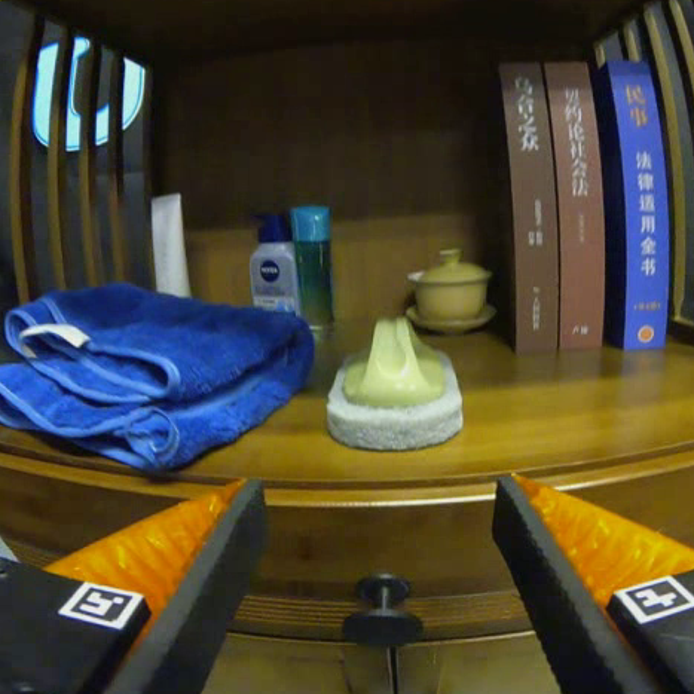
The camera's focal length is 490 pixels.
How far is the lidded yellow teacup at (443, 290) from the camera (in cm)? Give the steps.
Actual size ≈ 6.9 cm
Opposite edges: (410, 290), (486, 290)
Size in the image = 486 - 410 = 76 px
Distance = focal length × actual size / size in the image = 490 × 6.9 / 76 = 44.5 cm
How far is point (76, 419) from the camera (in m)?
0.205
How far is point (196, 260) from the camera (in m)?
0.537
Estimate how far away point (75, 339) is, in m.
0.247
